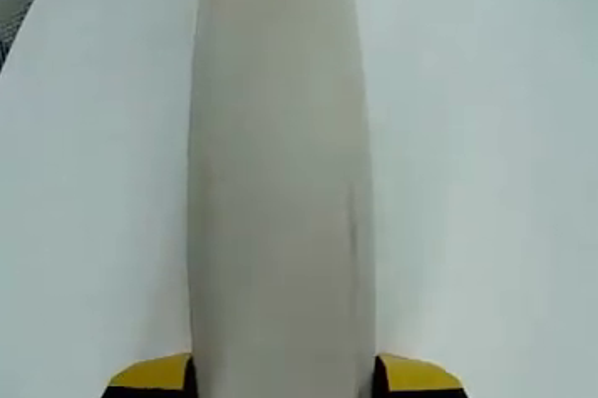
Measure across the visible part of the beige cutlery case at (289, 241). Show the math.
Physical size ≈ 5.6 cm
Edge pixels: (189, 244), (372, 240)
Size in the image = √((372 - 189)² + (244 - 240)²) = 183 px
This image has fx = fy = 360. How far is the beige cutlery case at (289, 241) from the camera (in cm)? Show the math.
Distance from the camera = focal length × physical size / size in the image = 360 × 5.6 / 183 = 11.0 cm
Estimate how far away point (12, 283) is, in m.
0.138
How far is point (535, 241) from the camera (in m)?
0.128
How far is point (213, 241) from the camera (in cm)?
10.3
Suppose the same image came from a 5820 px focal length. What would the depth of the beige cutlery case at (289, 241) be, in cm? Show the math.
Distance from the camera = focal length × physical size / size in the image = 5820 × 5.6 / 183 = 178.1 cm
